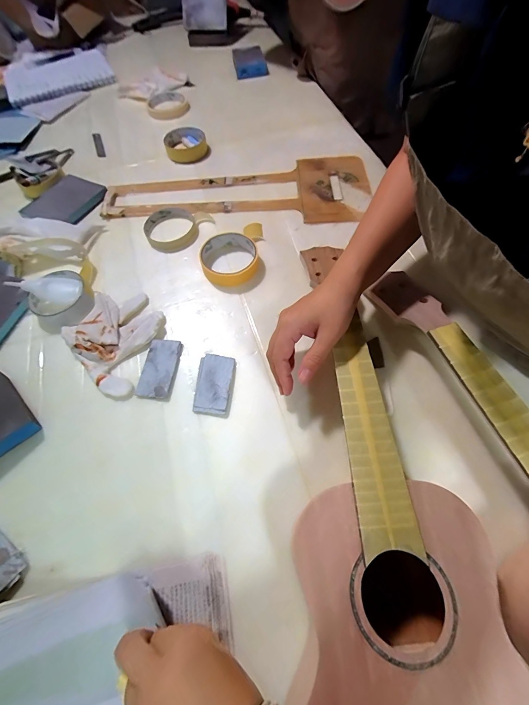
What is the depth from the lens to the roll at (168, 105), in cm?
70.0
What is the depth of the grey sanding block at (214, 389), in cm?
38.7
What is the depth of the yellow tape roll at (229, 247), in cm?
47.9
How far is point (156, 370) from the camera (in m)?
0.399
